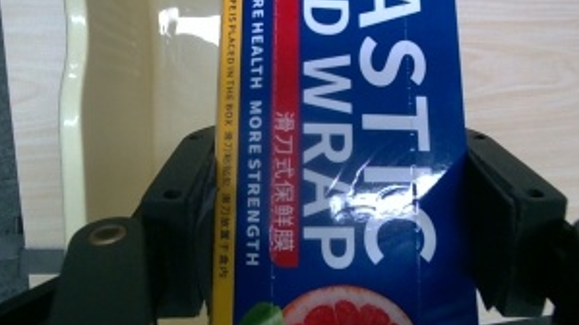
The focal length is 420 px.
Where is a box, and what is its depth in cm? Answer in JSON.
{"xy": [343, 285], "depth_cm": 8.3}
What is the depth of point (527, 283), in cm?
7.5
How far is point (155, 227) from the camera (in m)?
0.07
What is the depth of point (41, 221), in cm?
33.4
